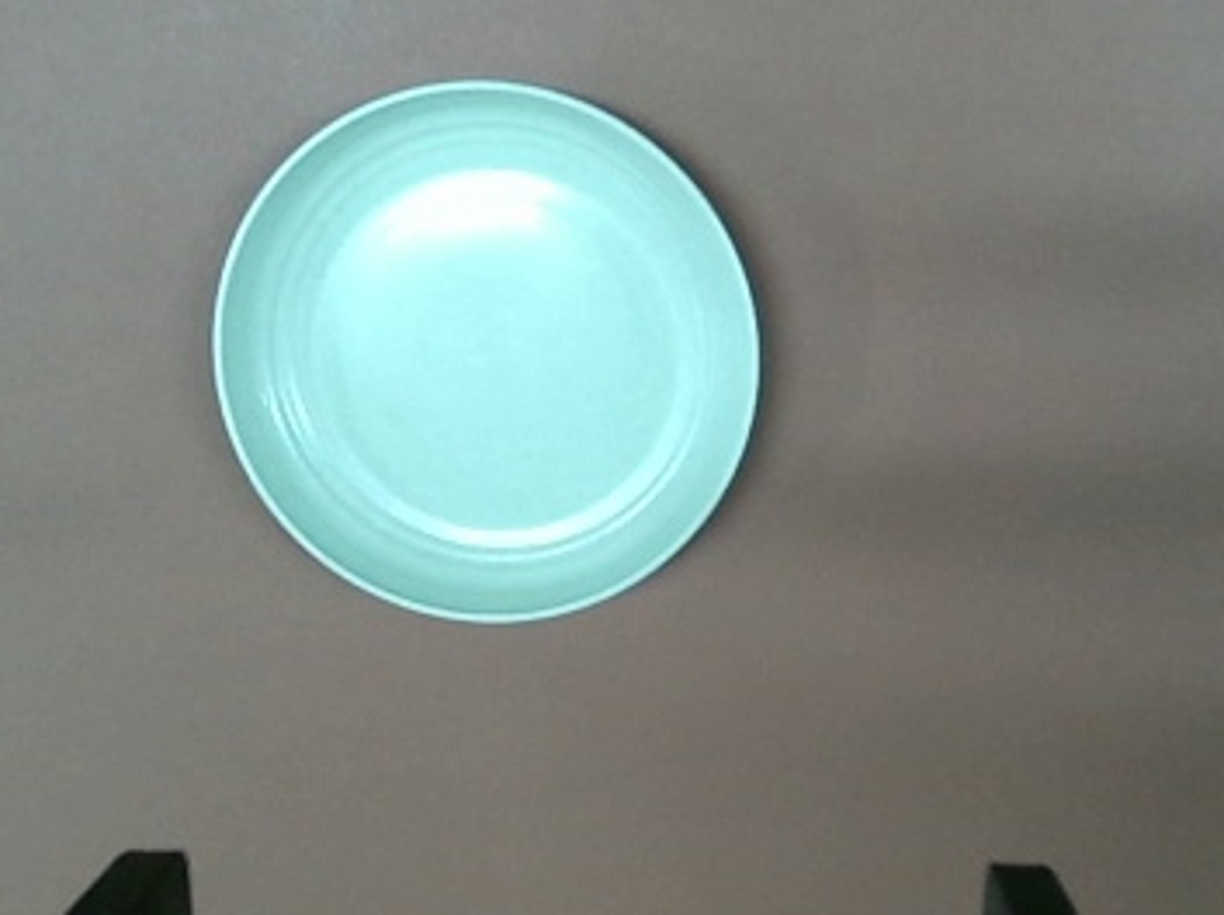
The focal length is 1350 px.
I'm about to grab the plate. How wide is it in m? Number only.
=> 0.199
